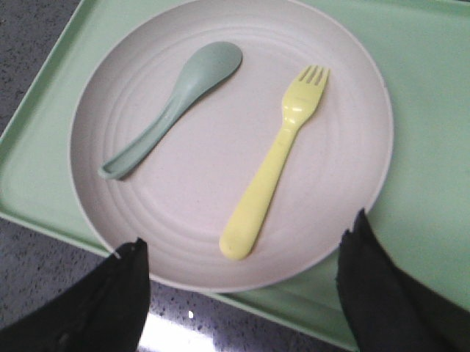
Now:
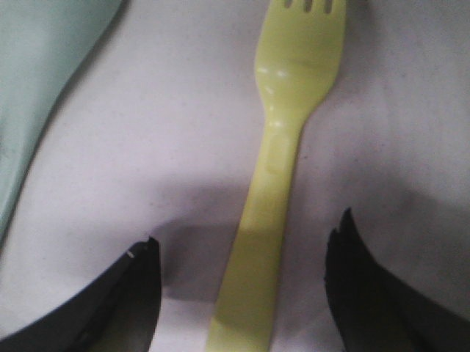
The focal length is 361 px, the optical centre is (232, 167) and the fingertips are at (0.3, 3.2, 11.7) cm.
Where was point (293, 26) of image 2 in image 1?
[300, 88]
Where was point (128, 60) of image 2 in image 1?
[229, 93]
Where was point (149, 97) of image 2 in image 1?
[234, 108]
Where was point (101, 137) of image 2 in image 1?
[208, 120]
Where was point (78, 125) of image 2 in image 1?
[200, 113]
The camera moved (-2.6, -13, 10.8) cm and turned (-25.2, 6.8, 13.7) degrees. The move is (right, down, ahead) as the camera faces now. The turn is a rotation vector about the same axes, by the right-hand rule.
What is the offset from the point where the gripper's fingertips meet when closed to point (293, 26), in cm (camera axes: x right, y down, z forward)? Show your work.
In image 1: (300, 88)
Lens distortion: small
Without the rotation = (300, 88) rotated by (25.2, -6.8, -13.7) degrees = (220, -119)
Shift in y = -119 - 26 = -145 px
Pixels from centre = -119 - 167 = -286 px
Depth = (focal length * move down - pixels from centre * move ahead) / shift = (361 * (-13) - (-286) * 10.8) / (-145) = (-4693 - (-3088.8)) / (-145) = -1604.2 / (-145) = 11.1 cm
Right of the camera = (x - centre x) * depth / focal length = (293 - 232) * 11.1 / 361 = 1.9 cm
Down from the camera = (y - centre y) * depth / focal length = (26 - 167) * 11.1 / 361 = -4.3 cm
From the fingertips = (right, down, depth) - fingertips = (1.9, -4.3, 11.1) - (0.3, 3.2, 11.7) = (1.6, -7.5, -0.6) cm
Between the fingers? no
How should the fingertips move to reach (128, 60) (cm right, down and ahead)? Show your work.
In image 1: (229, 93)
Lens distortion: small
Without the rotation = (229, 93) rotated by (25.2, -6.8, -13.7) degrees = (136, -94)
Shift in y = -94 - 60 = -154 px
Pixels from centre = -94 - 167 = -261 px
Depth = (focal length * move down - pixels from centre * move ahead) / shift = (361 * (-13) - (-261) * 10.8) / (-154) = (-4693 - (-2818.8)) / (-154) = -1874.2 / (-154) = 12.2 cm
Right of the camera = (x - centre x) * depth / focal length = (128 - 232) * 12.2 / 361 = -3.5 cm
Down from the camera = (y - centre y) * depth / focal length = (60 - 167) * 12.2 / 361 = -3.6 cm
From the fingertips = (right, down, depth) - fingertips = (-3.5, -3.6, 12.2) - (0.3, 3.2, 11.7) = (-3.8, -6.8, 0.5) cm
Between the fingers? no
